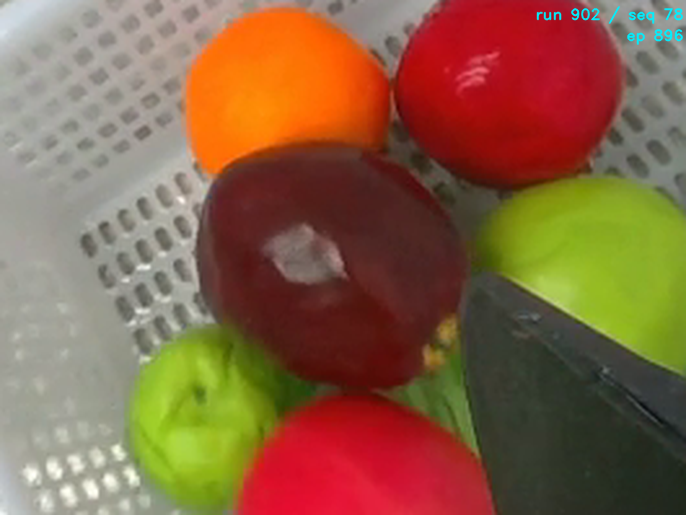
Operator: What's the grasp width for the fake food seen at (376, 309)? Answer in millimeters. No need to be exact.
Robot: 81 mm
